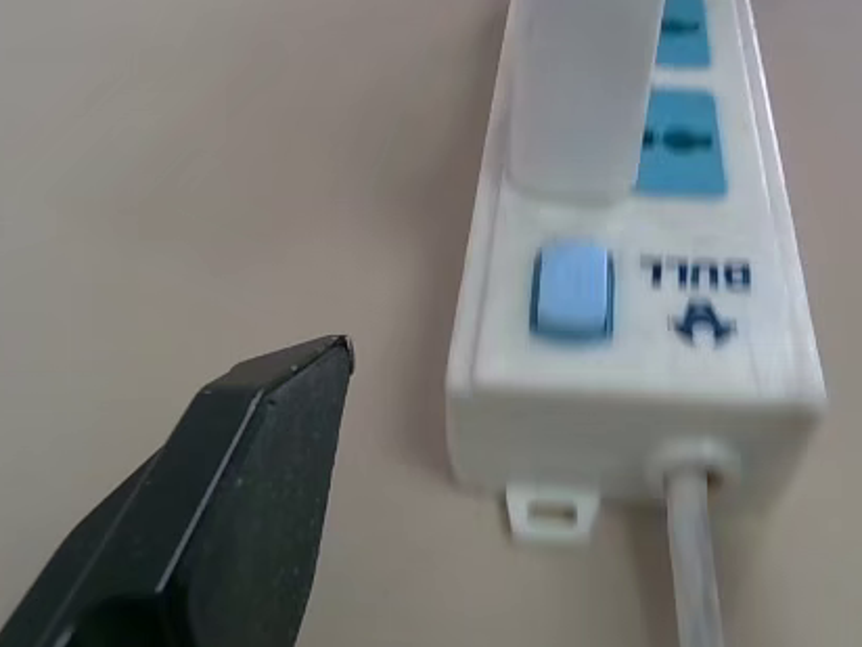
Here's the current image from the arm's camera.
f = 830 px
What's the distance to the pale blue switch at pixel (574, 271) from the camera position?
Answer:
Maybe 5.4 in.
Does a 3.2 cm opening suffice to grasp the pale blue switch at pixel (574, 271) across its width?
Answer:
yep
